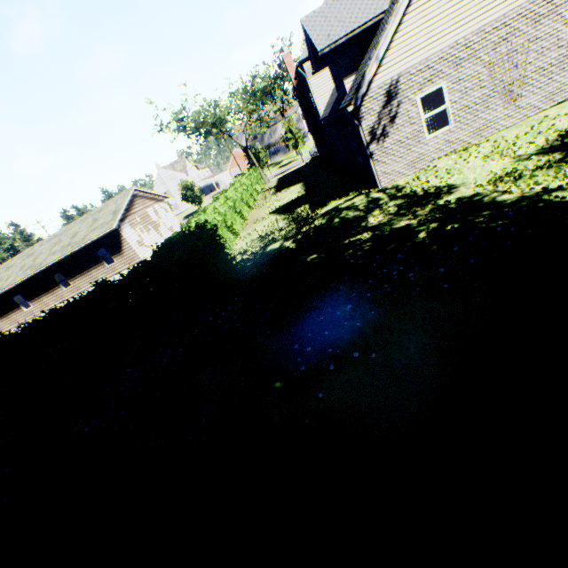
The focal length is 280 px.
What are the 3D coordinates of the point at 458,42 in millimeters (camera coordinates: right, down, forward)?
(5958, -8263, 9703)

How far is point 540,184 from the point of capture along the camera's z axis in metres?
6.72

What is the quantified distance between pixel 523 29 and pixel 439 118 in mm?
3265

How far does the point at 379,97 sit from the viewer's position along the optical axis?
34.3 ft

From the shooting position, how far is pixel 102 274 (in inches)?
972

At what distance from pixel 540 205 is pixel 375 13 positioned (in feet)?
30.4

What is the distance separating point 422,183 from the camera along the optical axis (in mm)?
9789

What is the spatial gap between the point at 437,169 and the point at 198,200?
4399 cm

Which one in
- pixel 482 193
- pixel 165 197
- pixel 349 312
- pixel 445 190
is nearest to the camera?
pixel 349 312

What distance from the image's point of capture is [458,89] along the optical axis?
1031 cm

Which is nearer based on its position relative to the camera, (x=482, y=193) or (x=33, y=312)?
(x=482, y=193)

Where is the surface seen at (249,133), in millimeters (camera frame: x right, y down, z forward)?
(-4324, -19036, 35938)

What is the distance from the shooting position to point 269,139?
228 feet

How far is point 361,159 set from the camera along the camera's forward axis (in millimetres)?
13305

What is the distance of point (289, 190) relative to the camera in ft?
78.1

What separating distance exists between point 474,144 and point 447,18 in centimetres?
413

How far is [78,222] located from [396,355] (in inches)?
1243

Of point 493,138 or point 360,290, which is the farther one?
point 493,138

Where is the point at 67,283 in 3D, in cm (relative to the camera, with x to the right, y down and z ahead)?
(-2132, -4, 2802)

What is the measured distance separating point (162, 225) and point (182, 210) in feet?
158

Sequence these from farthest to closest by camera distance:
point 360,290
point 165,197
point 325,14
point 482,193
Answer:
1. point 165,197
2. point 325,14
3. point 482,193
4. point 360,290

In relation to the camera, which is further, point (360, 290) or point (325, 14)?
point (325, 14)

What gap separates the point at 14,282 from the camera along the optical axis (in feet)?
77.8
